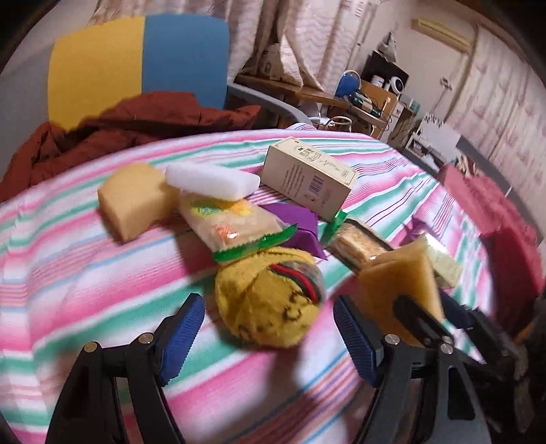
camera to the rolled yellow sock at <270, 301> distance pls
Use a full sentence. Answer: The camera sees the rolled yellow sock at <270, 301> at a depth of 9.6 cm.
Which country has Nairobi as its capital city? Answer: Kenya
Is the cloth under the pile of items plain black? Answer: No, it isn't.
What is the true 3D distance from the white foam bar at <212, 179> to the snack pack at <235, 225>? Use a full sentence. Answer: The snack pack at <235, 225> lies at a distance from the white foam bar at <212, 179> of about 3.9 cm.
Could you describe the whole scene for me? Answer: Black gripper fingers reach towards a small pile of objects on a striped pink, green and white cloth. The pile includes a rounded yellow bundle, a shiny packet, a cream box and a white bar, while another black gripper at the right is by a tan object. Behind them are a yellow and blue chair back, a dark reddish cloth, curtains and a cluttered desk.
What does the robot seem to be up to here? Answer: Picking items from a cluttered pile
what depth is the white foam bar at <212, 179> at
Use a full sentence. Answer: The white foam bar at <212, 179> lies at roughly 13.5 cm from the camera.
